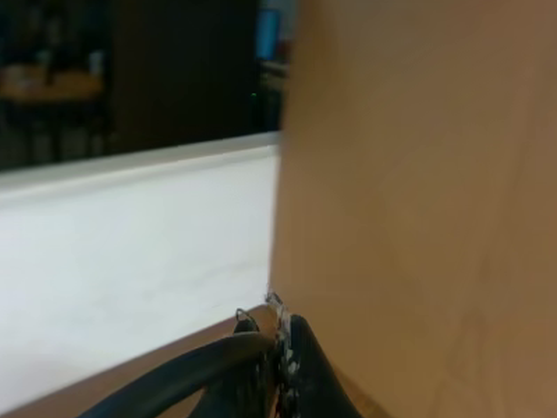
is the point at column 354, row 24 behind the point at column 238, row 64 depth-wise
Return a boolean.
false
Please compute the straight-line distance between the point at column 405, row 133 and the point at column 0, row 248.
571 mm
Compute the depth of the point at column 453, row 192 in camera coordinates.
591 mm
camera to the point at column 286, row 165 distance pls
826 mm
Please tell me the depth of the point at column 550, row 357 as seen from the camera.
547 mm
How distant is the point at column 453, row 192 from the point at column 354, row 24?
276 mm
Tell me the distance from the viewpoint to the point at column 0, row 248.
594 mm
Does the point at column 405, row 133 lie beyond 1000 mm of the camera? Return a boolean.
false
